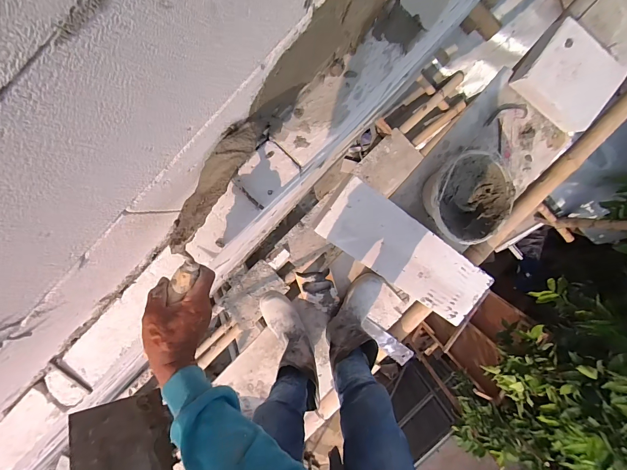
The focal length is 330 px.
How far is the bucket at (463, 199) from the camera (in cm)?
95.5
